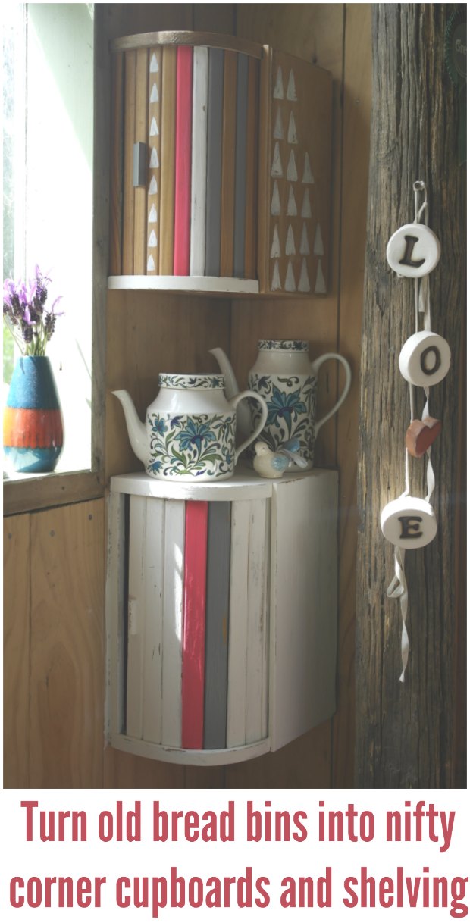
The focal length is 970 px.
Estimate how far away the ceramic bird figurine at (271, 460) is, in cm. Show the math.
Endpoints: (264, 442), (264, 478)
Actual size ≈ 7.6 cm
Size in pixels = 478 - 442 = 36 px
Depth = focal length × actual size / size in pixels = 970 × 7.6 / 36 = 204.8 cm
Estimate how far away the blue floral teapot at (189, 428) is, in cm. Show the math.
Endpoints: (124, 418), (267, 418)
Actual size ≈ 29.3 cm
Size in pixels = 267 - 124 = 143 px
Depth = focal length × actual size / size in pixels = 970 × 29.3 / 143 = 198.7 cm
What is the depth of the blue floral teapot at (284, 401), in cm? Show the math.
Endpoints: (221, 373), (351, 373)
Actual size ≈ 29.4 cm
Size in pixels = 351 - 221 = 130 px
Depth = focal length × actual size / size in pixels = 970 × 29.4 / 130 = 219.4 cm
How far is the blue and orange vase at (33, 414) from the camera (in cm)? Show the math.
Endpoints: (33, 356), (33, 473)
Actual size ≈ 22.6 cm
Size in pixels = 473 - 356 = 117 px
Depth = focal length × actual size / size in pixels = 970 × 22.6 / 117 = 187.4 cm
